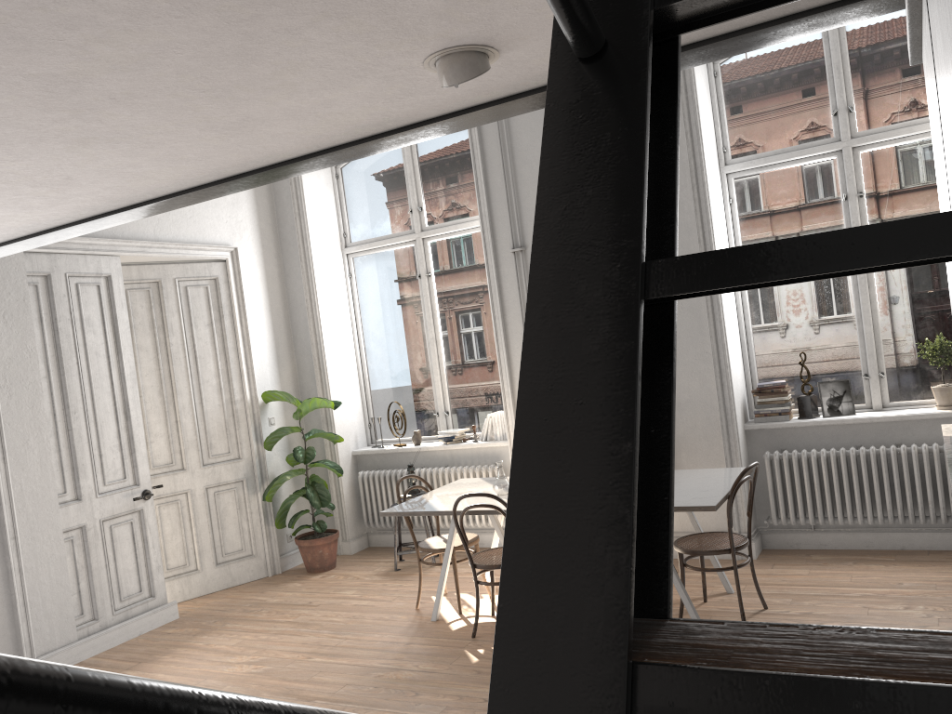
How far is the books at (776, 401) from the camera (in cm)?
615.0
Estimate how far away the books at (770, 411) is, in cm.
614.7
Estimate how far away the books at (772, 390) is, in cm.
615.5
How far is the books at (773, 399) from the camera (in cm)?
615.3
